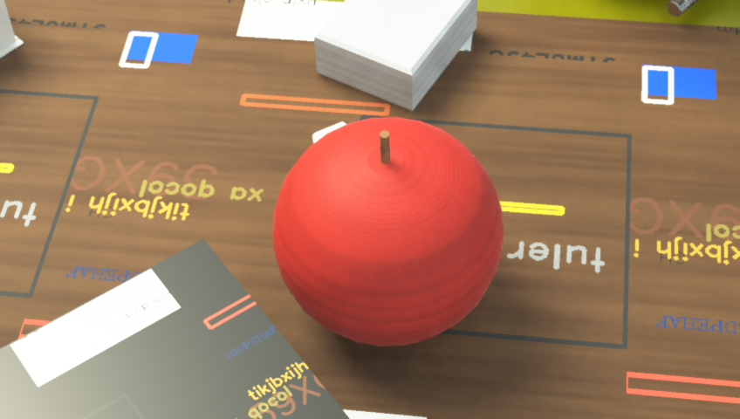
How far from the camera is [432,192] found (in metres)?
0.381

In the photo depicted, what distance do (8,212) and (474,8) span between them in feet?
0.536

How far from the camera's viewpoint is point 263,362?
383 millimetres

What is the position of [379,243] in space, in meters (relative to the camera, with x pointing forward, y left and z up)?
(0.376, -0.002, -0.009)

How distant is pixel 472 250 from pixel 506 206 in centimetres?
6.7

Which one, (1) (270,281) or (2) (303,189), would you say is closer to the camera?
(2) (303,189)

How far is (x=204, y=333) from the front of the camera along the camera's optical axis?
390 mm

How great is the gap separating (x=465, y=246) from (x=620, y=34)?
0.143 metres

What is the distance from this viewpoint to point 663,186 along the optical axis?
17.79 inches

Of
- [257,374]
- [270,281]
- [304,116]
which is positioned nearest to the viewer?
[257,374]

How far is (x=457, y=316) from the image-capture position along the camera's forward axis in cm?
39.5

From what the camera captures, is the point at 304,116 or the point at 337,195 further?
the point at 304,116

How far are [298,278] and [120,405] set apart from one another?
0.056 meters

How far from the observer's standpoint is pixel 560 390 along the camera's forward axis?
0.407 meters

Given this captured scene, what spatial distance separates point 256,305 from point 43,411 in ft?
0.201

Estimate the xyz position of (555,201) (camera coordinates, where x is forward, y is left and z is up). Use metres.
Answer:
(0.450, -0.056, 0.003)

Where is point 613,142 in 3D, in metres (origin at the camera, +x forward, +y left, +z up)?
(0.464, -0.076, 0.021)

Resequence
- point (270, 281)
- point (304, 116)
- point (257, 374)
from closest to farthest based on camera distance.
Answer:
1. point (257, 374)
2. point (270, 281)
3. point (304, 116)

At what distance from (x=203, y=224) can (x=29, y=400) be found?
0.090 meters

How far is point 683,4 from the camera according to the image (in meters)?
0.490

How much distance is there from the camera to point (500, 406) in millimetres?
404

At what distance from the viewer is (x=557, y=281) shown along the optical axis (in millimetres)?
430
